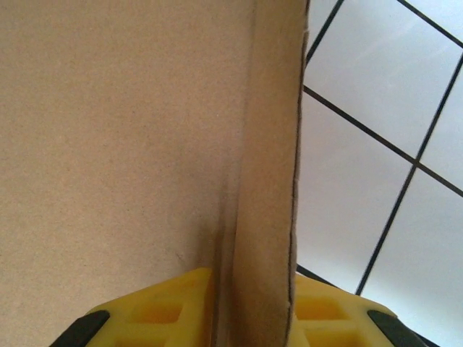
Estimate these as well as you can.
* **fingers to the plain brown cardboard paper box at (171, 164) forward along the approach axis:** 2.6 in
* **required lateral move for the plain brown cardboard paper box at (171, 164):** Left
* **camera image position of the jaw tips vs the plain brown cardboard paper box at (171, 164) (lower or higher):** Lower
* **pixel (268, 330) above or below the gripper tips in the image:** Below
